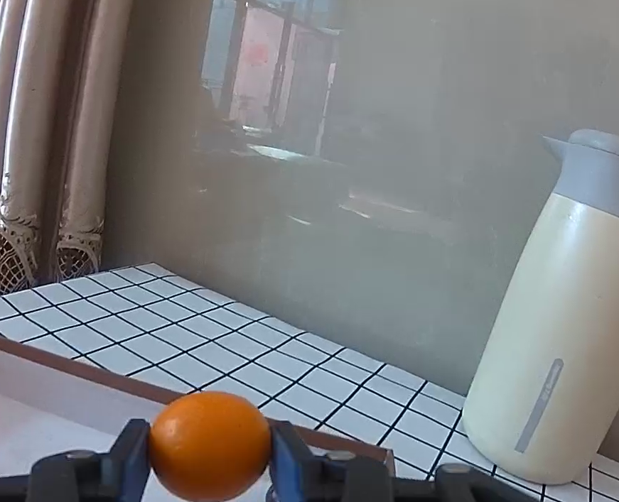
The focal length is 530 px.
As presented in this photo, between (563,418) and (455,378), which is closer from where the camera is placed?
(563,418)

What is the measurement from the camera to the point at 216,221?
660 millimetres

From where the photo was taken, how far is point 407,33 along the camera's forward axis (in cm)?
53.4

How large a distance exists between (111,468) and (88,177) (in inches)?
24.91

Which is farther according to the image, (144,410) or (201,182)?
(201,182)

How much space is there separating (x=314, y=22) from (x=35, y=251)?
47.0cm

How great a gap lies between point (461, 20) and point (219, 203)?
365 mm

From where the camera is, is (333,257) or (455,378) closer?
(455,378)

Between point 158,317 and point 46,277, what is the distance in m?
0.27

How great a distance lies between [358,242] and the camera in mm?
581

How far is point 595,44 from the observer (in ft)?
1.47

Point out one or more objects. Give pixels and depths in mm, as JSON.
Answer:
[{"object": "round orange", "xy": [210, 446], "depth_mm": 125}, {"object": "checkered table", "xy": [295, 351], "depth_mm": 529}, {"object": "cream thermos jug", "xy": [579, 315], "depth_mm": 359}]

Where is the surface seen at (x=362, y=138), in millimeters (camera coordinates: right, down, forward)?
(60, -122, 569)

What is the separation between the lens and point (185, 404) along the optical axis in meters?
0.13

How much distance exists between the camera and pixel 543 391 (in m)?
0.37

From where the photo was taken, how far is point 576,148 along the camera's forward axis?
378mm

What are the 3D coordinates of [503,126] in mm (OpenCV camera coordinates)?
(199, -128, 501)

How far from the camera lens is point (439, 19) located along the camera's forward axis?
0.52 m
